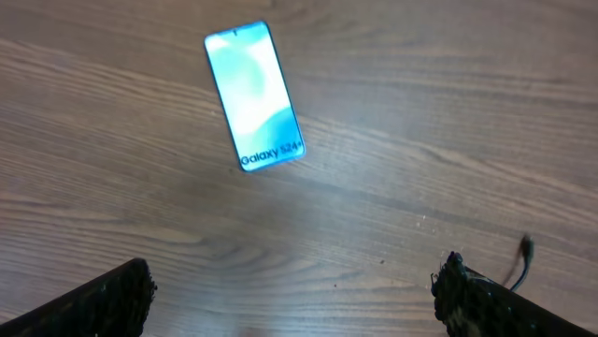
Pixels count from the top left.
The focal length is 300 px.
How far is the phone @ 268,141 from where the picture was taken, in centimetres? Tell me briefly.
33.7 cm.
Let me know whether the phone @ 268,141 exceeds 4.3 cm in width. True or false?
True
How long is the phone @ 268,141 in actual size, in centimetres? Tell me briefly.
15.6 cm end to end.
